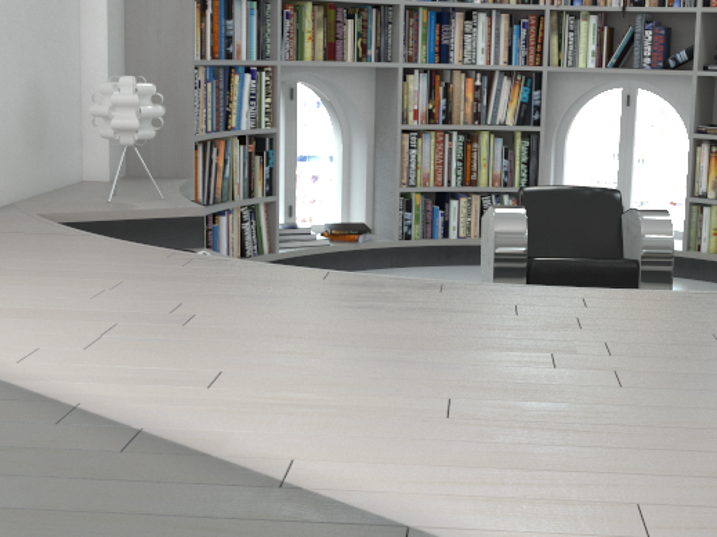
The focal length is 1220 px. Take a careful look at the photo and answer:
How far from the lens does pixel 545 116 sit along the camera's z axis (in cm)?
769

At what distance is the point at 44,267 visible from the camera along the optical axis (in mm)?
3668

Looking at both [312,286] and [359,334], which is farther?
[312,286]

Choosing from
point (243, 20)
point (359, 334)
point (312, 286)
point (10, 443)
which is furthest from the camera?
point (243, 20)

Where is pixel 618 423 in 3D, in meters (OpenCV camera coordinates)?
(0.47, 0.28, 2.21)

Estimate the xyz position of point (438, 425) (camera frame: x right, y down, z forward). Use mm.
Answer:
(143, 281, 2184)

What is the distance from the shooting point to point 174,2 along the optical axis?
605 centimetres

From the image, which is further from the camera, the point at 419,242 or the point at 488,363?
the point at 419,242

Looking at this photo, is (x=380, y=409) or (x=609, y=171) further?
(x=609, y=171)

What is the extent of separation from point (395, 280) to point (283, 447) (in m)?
1.54

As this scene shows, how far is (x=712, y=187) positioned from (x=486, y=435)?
5.63 metres

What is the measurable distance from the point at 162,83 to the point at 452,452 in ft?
14.5

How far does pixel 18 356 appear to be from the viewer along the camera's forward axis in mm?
2625

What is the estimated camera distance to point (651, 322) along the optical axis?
306cm

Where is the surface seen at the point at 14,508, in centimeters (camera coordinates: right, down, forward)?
(-49, 34, 178)

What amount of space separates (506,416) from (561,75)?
6.02 m

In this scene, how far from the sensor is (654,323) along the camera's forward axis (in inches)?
120

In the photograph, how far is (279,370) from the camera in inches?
100

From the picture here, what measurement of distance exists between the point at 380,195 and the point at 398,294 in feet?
14.8

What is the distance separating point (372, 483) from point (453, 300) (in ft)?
4.72

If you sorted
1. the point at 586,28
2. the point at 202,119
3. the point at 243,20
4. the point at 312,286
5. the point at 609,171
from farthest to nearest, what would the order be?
the point at 609,171 > the point at 586,28 > the point at 243,20 > the point at 202,119 > the point at 312,286

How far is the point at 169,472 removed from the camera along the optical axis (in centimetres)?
193

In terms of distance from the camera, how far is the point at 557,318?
3085mm
